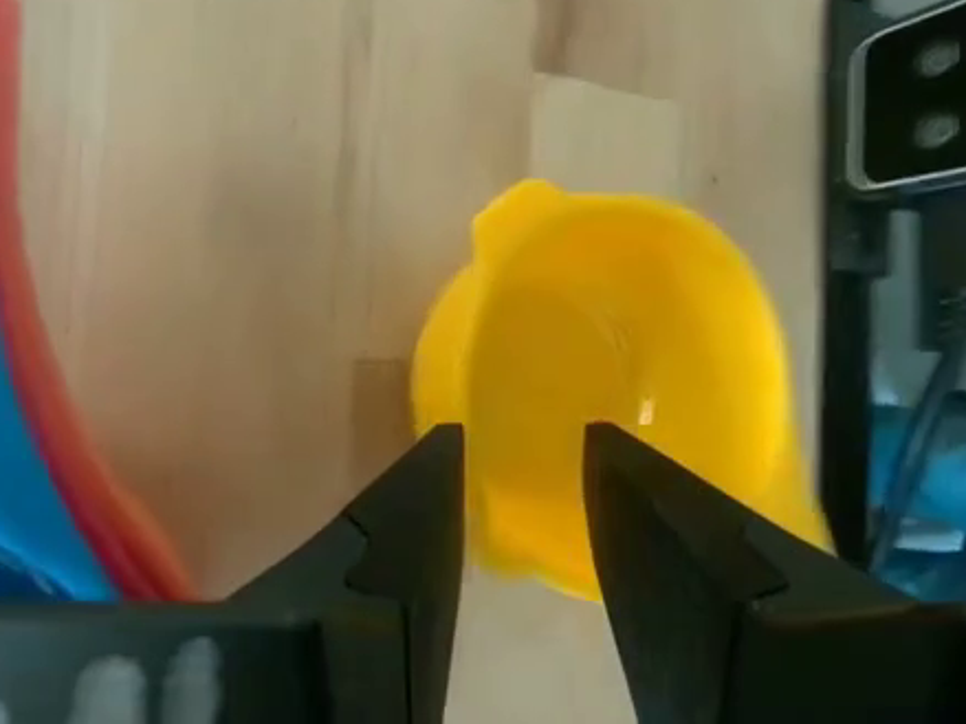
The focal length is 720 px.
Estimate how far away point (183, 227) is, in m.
0.14
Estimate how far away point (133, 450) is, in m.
0.13
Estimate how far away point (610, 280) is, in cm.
15.5
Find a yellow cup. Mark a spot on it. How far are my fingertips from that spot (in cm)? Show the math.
Where the fingertips would meet: pixel (533, 458), depth ≈ 11.0 cm
Yellow cup: pixel (601, 320), depth ≈ 16.1 cm
Ahead = object depth - fingertip depth = 16.1 - 11.0 = 5.1 cm
Right of the fingertips ≈ 2.0 cm
Down from the fingertips ≈ -2.2 cm
Total distance = √(ahead² + right² + down²) = √(5.1² + 2.0² + (-2.2)²) = 5.9 cm
